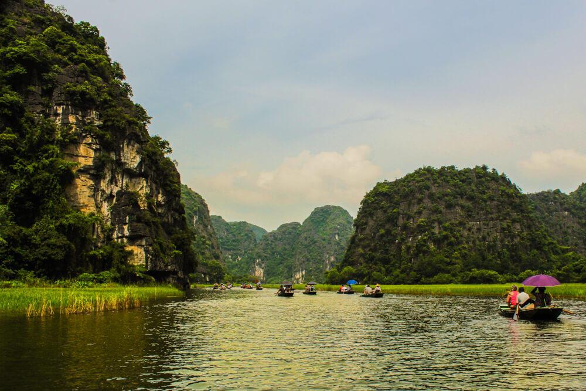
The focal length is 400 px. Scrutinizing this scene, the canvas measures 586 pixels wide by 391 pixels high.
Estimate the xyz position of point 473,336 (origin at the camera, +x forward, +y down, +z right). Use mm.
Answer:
(17844, 6344, 8128)

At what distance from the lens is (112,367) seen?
1134 centimetres

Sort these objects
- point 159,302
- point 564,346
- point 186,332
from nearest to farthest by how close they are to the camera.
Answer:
point 564,346, point 186,332, point 159,302

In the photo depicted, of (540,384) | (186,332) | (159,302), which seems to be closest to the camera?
(540,384)

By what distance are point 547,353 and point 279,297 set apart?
4429 centimetres

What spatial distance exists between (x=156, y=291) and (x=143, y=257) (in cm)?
1180

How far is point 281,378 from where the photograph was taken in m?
10.5

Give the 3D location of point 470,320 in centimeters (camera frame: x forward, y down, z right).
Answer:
(2362, 745, 1062)

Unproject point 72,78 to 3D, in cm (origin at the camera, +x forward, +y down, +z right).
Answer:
(5600, -1651, -3123)

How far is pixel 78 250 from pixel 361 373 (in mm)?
46309

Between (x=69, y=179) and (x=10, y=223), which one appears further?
(x=69, y=179)

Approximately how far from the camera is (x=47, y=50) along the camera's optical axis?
55156 millimetres

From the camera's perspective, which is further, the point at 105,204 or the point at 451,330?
the point at 105,204

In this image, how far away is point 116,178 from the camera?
59062 millimetres

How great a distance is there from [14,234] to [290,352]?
38.7m

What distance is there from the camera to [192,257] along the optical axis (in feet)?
253

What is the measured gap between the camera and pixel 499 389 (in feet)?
31.2

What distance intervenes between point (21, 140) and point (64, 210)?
10.1 metres

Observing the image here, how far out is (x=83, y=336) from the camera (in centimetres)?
1586

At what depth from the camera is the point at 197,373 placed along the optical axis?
11172 millimetres

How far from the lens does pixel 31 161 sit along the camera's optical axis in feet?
156

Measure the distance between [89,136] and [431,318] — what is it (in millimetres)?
50441

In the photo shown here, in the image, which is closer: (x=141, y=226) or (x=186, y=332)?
(x=186, y=332)
